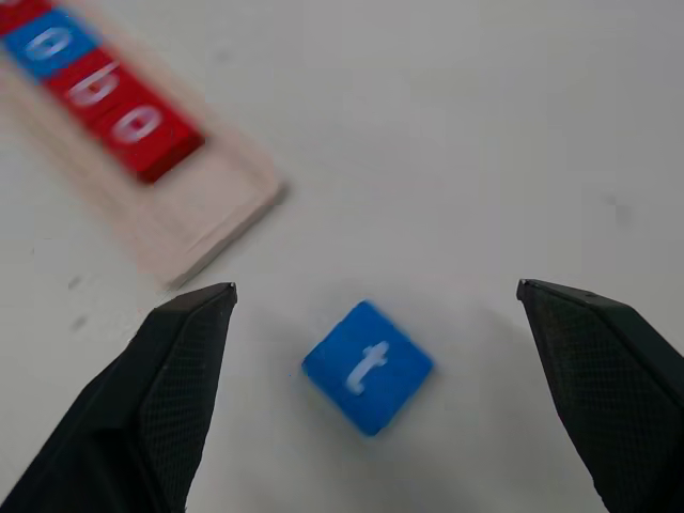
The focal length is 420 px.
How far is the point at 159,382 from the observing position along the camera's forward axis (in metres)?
0.062

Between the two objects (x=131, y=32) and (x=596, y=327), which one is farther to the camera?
(x=131, y=32)

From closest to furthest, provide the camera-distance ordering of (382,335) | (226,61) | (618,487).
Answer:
(618,487) → (382,335) → (226,61)

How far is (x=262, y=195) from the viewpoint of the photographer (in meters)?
0.166

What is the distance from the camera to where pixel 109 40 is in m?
0.188

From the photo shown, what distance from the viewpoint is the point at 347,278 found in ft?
0.503

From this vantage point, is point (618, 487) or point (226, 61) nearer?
point (618, 487)

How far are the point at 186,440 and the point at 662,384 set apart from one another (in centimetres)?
7.4

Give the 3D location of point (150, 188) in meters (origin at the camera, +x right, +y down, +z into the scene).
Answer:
(-0.073, -0.027, 0.165)

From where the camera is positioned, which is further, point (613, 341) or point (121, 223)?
point (121, 223)

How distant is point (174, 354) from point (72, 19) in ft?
0.623

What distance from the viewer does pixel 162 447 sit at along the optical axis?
2.48 inches

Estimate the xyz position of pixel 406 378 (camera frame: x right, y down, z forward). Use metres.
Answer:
(0.022, 0.038, 0.132)

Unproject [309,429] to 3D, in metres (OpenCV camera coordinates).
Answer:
(-0.009, 0.054, 0.132)

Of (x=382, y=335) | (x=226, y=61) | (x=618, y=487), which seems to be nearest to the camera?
(x=618, y=487)

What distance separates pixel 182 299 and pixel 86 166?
4.54 inches

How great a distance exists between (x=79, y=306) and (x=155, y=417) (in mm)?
110

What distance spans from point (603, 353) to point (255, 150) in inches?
5.58

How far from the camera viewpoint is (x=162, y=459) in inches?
2.48

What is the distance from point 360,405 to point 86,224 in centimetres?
12.4

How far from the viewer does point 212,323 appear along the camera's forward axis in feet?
0.284

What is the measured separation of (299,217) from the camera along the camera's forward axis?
163mm

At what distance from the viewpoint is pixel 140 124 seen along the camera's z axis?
0.541ft
